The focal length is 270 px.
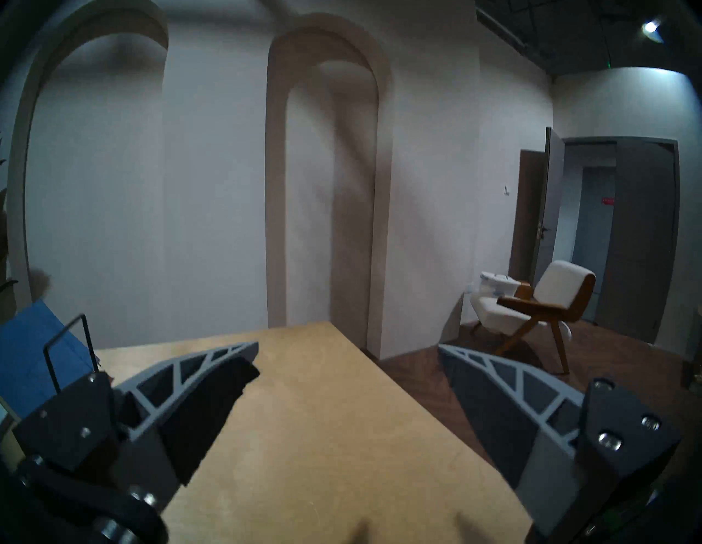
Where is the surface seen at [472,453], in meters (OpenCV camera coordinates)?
(0.161, 0.235, 0.311)

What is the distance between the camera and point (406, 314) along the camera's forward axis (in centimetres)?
197.7

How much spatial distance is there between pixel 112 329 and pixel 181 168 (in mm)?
952

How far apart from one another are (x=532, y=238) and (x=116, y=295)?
3.79m

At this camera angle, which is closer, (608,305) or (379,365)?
(379,365)

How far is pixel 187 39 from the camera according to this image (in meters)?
1.00

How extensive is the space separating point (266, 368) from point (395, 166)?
5.023 ft

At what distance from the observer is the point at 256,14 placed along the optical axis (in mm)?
1110

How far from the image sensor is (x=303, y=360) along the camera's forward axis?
520 millimetres

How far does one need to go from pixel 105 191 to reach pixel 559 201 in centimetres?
404.6

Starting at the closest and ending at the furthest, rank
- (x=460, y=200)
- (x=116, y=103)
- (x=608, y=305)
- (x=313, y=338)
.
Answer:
(x=313, y=338) → (x=116, y=103) → (x=460, y=200) → (x=608, y=305)

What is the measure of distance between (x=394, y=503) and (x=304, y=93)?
184.1 cm

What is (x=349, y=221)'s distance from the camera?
1.82 meters

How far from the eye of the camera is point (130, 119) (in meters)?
1.11

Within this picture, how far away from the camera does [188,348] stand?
1.740 feet

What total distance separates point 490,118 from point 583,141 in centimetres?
147.0

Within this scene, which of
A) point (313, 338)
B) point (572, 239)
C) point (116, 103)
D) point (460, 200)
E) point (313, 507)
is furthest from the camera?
point (572, 239)

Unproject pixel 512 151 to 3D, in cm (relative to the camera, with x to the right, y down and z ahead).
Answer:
(170.1, -124.2, 252.6)

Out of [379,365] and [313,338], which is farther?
[379,365]

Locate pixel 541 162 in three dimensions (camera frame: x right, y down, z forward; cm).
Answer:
(223.9, -126.0, 275.1)

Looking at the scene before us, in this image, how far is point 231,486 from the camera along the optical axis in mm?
255

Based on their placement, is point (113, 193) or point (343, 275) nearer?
point (113, 193)

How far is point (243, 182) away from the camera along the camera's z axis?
128.1cm
